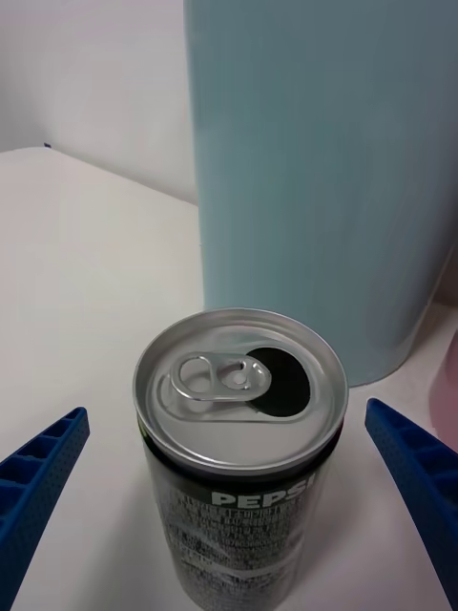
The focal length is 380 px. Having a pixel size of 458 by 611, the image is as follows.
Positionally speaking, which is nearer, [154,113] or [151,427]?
[151,427]

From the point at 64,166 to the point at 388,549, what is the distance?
61.2 cm

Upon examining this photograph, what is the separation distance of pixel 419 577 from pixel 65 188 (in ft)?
1.71

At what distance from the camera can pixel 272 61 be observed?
131mm

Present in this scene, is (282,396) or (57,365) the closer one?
(282,396)

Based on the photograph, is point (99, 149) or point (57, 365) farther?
point (99, 149)

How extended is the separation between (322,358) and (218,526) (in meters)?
0.05

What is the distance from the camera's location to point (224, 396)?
0.298 ft

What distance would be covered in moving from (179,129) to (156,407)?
390mm

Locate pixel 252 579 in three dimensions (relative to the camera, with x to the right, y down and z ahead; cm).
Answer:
(0.8, 7.9, 10.9)

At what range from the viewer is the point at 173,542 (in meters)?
0.12

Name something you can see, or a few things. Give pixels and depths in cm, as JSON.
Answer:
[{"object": "light blue bin", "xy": [324, 173], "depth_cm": 14.7}, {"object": "can", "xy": [239, 439], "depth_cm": 8.2}]

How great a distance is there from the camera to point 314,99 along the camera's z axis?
0.13 meters

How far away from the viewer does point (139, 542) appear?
155 millimetres

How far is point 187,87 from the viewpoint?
0.38m

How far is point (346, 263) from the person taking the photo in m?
0.17

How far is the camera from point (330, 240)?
16.3cm

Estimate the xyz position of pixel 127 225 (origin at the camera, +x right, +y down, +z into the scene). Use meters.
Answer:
(-0.104, -0.088, 0.400)
